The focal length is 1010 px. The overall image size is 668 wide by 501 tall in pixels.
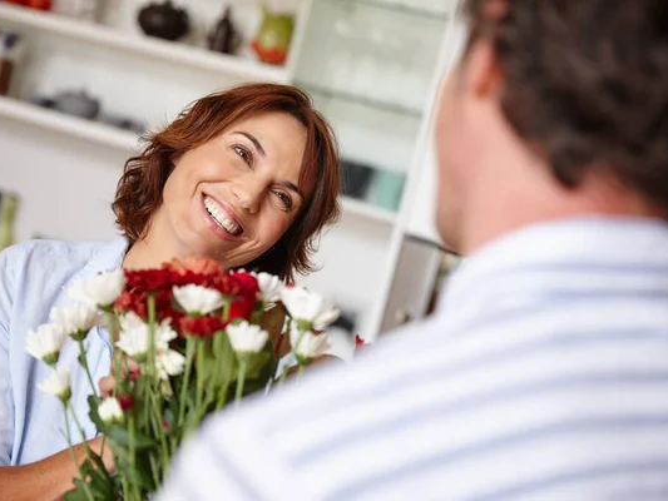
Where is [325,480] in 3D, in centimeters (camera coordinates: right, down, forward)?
(0, 12, 52)

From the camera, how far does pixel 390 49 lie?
135 inches

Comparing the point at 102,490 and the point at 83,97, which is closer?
the point at 102,490

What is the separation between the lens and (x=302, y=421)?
53cm

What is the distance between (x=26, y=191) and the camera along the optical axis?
3839 millimetres

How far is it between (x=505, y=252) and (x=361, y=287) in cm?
305

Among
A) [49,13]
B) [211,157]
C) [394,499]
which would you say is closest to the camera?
[394,499]

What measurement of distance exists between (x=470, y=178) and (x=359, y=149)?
283 cm

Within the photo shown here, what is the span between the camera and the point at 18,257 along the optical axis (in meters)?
1.74

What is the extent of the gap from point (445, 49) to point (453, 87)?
2.67 meters

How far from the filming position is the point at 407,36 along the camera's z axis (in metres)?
3.41

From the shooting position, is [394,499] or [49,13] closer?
[394,499]

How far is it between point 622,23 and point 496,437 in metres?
0.24

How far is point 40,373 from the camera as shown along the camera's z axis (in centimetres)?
160

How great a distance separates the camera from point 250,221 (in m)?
1.65

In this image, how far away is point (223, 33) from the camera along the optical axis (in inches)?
137

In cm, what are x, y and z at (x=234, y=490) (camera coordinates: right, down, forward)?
(-5, 13, 53)

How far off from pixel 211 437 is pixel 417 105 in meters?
2.95

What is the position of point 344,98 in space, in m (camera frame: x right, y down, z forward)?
(0.03, -0.52, 3.47)

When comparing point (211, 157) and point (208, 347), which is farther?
point (211, 157)

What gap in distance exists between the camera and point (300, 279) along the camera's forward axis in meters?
3.44

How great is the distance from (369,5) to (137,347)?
9.10 ft

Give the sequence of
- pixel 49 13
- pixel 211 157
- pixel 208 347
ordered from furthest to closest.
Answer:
pixel 49 13, pixel 211 157, pixel 208 347
